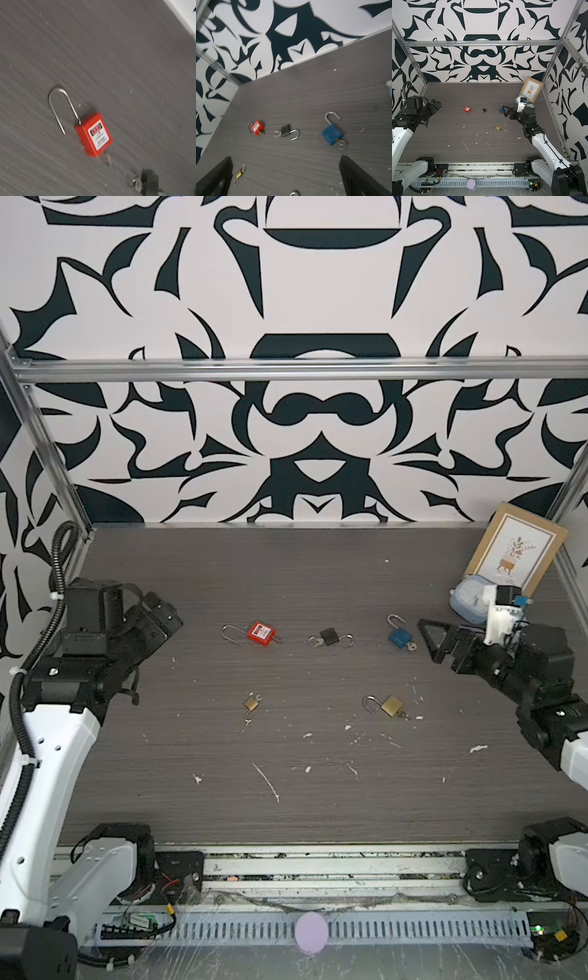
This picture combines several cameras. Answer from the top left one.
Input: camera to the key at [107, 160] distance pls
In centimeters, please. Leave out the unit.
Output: 41.9
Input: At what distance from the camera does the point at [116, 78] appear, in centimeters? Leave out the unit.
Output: 45.3
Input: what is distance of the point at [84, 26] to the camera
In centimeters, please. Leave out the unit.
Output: 41.6
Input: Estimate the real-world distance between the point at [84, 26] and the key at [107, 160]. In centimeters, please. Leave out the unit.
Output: 19.6
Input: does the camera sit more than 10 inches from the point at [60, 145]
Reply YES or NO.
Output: YES
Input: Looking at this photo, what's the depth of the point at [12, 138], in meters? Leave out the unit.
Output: 0.321
